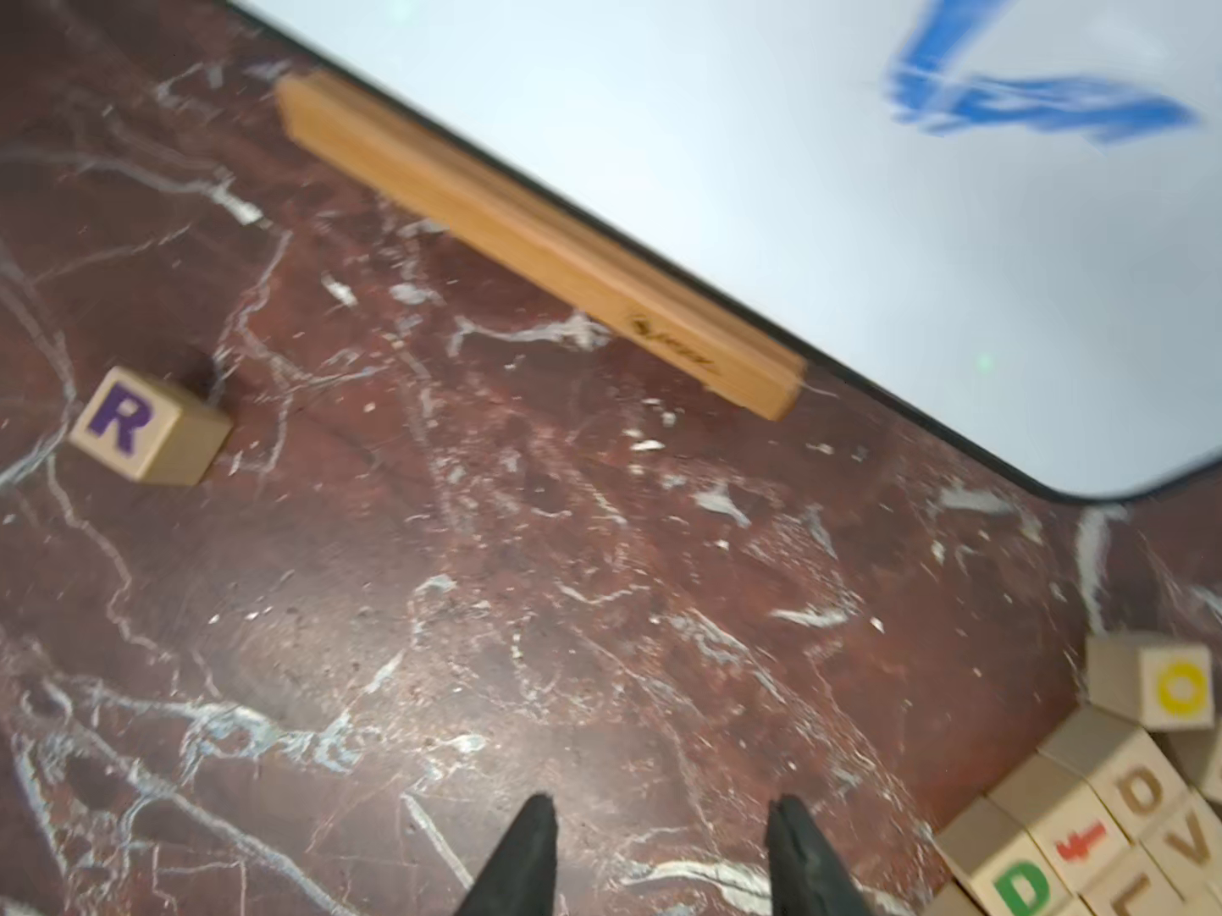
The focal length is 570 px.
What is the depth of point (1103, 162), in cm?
12.6
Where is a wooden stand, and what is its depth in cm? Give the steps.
Pixel: (348, 129)
Endpoints: (277, 85), (796, 393)
Apparent span = √((796 - 277)² + (393 - 85)²) = 604 px
Actual span ≈ 19.2 cm
Distance = focal length · actual span / apparent span = 570 · 19.2 / 604 = 18.1 cm
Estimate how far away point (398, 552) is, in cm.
24.1
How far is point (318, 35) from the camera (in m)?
0.185
